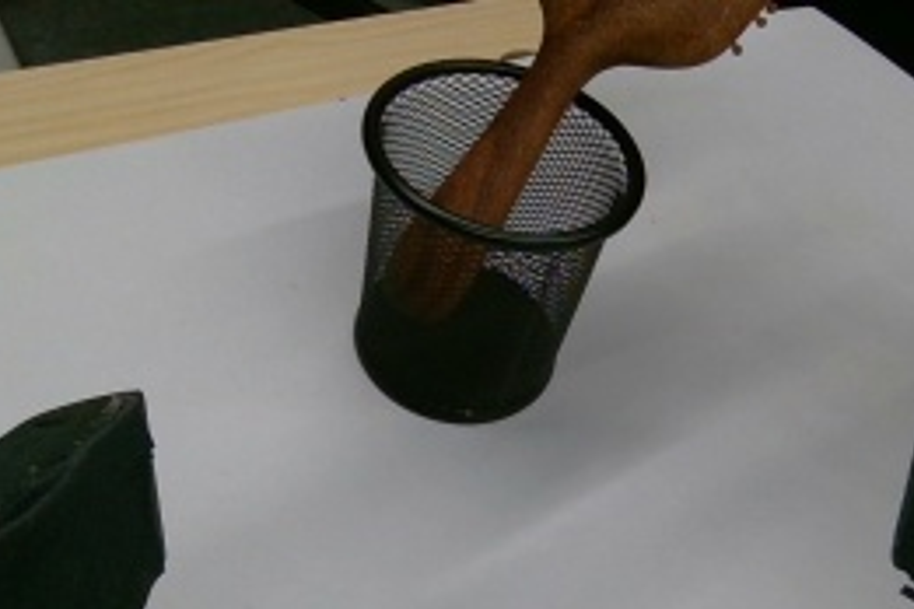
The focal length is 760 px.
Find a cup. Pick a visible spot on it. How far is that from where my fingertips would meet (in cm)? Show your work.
Where the fingertips would meet: pixel (547, 433), depth ≈ 11.2 cm
Cup: pixel (460, 365), depth ≈ 26.9 cm
Ahead = object depth - fingertip depth = 26.9 - 11.2 = 15.7 cm
Right of the fingertips ≈ -1.7 cm
Down from the fingertips ≈ -2.1 cm
Distance = √(ahead² + right² + down²) = √(15.7² + (-1.7)² + (-2.1)²) = 15.9 cm
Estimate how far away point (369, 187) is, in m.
0.358
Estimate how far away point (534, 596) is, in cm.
25.9
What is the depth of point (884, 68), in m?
0.528
